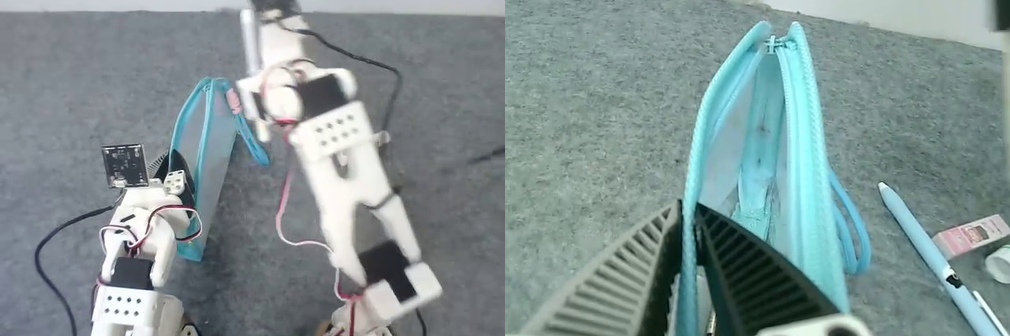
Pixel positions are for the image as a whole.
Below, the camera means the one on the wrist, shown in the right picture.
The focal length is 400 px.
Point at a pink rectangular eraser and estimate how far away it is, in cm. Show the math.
Pixel: (972, 235)
Opposite edges: (967, 223), (977, 247)
Span in the image = √((977 - 967)² + (247 - 223)²) = 26 px
Physical span ≈ 2.2 cm
Depth = focal length · physical span / span in the image = 400 · 2.2 / 26 = 33.8 cm
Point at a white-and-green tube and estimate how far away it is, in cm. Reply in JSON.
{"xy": [1003, 261], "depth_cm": 32.9}
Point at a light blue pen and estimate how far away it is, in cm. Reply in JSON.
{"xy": [940, 268], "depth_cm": 32.7}
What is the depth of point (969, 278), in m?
0.337
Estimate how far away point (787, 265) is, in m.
0.100
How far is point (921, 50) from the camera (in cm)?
57.4
